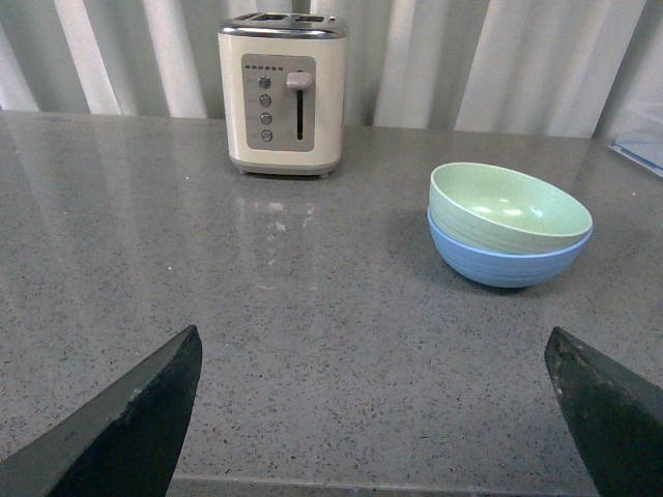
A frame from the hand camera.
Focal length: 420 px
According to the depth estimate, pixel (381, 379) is 28cm from the camera.
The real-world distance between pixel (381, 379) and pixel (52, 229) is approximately 37cm.
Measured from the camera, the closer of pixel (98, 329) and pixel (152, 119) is pixel (98, 329).
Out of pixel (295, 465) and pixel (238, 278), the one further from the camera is pixel (238, 278).
